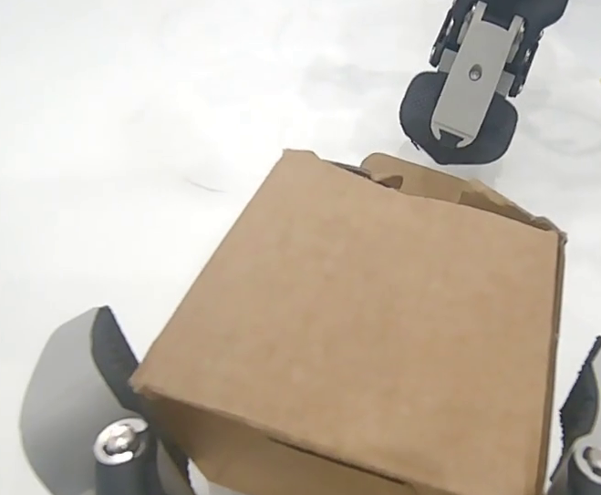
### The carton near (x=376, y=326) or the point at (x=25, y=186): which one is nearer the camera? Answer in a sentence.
The closer one is the carton near (x=376, y=326).

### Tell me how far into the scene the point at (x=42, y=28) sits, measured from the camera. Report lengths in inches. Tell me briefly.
14.0 inches or so.

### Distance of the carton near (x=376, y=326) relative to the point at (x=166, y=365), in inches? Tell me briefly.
About 1.7 inches apart.

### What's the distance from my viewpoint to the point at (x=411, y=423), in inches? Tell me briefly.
3.0 inches from the camera.

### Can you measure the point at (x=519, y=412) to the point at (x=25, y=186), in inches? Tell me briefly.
Looks like 10.0 inches.

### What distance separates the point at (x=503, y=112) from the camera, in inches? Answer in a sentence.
The camera is 8.1 inches from the point at (x=503, y=112).

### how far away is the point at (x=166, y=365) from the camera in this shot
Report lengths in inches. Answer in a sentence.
That's 3.4 inches.

